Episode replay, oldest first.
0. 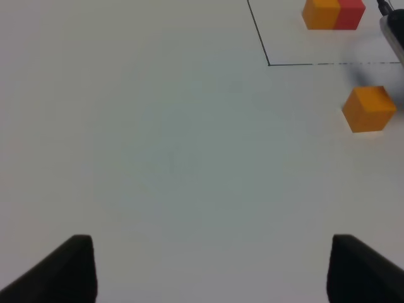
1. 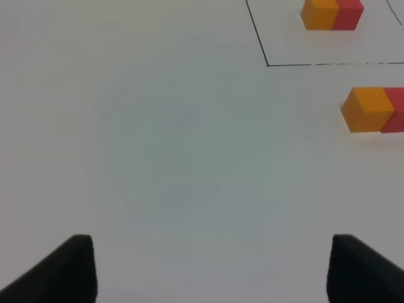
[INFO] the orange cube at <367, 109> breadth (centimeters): 5.0
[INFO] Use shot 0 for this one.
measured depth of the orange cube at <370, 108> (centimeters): 37.0
